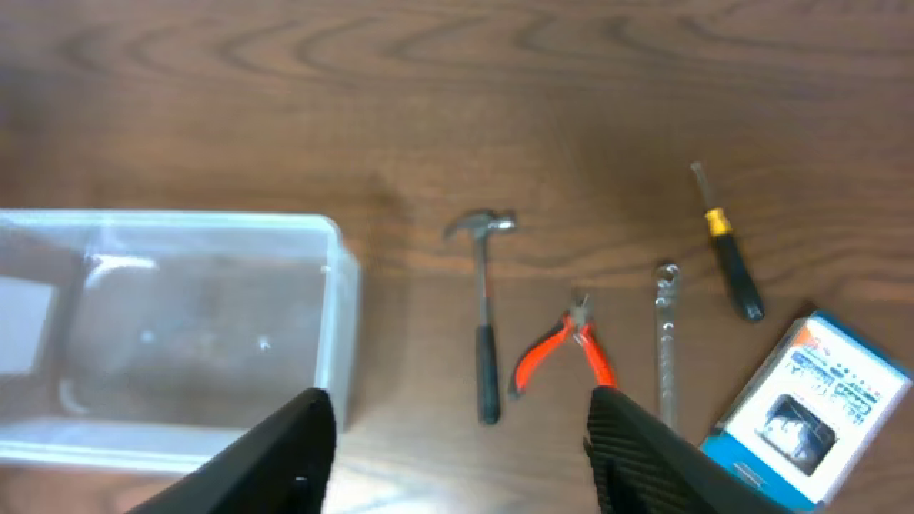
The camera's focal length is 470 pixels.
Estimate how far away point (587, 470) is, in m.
0.376
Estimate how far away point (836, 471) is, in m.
0.337
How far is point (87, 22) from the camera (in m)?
0.553
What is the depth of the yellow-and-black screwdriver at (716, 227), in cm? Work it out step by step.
Real span ≈ 14.8 cm
Opposite edges: (691, 165), (755, 320)
Apparent span = √((755 - 691)² + (320 - 165)²) = 168 px
Depth = focal length · real span / apparent span = 470 · 14.8 / 168 = 41.4 cm
